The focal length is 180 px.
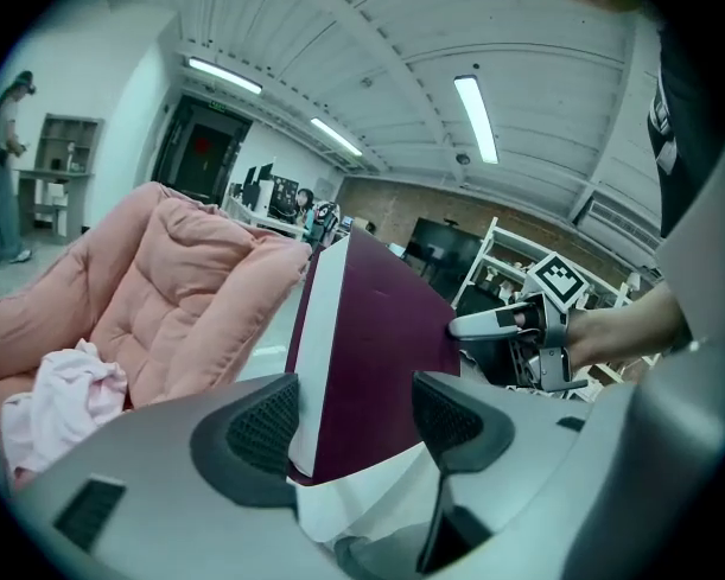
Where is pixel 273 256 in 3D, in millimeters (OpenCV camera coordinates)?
(-160, -60, 298)

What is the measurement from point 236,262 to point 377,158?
16.643 feet

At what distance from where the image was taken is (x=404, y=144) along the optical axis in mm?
3057

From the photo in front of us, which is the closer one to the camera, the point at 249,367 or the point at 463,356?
the point at 249,367

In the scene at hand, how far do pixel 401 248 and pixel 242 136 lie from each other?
5314mm

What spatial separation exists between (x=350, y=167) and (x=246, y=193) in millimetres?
4405

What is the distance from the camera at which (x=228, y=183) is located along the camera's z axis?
12.014ft

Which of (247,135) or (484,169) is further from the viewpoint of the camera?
(247,135)

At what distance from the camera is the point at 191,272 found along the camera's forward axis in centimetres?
29.5

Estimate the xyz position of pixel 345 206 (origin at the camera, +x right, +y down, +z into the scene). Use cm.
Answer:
(-52.6, -268.5, 545.1)

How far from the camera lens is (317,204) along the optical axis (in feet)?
8.566

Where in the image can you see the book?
(375, 341)

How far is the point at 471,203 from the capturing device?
10.143 ft

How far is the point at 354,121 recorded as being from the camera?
2.812 meters

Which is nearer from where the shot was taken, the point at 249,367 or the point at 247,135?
the point at 249,367

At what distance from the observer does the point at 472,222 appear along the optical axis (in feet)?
10.121

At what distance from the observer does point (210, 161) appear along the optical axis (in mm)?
4352

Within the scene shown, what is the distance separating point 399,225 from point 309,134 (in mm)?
3300
